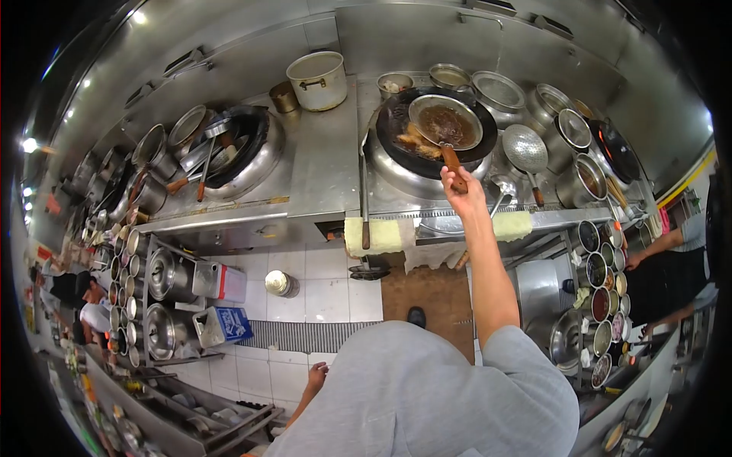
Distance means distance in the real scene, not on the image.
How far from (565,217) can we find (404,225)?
750 mm

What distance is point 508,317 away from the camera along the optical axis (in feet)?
1.212

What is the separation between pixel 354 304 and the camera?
155.4 cm

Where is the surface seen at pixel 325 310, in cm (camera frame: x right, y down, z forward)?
(-30.9, 58.3, 157.0)

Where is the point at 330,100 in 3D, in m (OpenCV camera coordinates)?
(-0.190, -0.621, 1.000)

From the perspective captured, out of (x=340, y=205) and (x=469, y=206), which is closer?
(x=469, y=206)

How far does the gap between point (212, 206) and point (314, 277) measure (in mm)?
887

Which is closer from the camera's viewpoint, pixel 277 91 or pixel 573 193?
pixel 573 193

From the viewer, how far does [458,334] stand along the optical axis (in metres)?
1.431

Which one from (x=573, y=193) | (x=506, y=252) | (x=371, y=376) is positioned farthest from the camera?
(x=506, y=252)

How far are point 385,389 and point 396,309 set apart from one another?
127.6 centimetres

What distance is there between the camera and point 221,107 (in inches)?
41.53

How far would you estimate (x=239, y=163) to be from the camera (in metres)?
0.903

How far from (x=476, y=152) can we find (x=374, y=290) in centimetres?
112.7

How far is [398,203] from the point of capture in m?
0.900

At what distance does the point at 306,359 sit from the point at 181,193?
1.397 m

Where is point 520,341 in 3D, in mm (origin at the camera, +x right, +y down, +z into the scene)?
(230, 172, 272)

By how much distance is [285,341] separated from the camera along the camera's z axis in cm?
151.0

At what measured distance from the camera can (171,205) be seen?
41.87 inches

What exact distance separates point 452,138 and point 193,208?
134.5 centimetres

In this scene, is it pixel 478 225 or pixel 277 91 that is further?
pixel 277 91

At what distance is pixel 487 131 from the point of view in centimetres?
75.8

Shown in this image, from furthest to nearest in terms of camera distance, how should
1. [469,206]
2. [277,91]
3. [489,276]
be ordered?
[277,91] > [469,206] > [489,276]
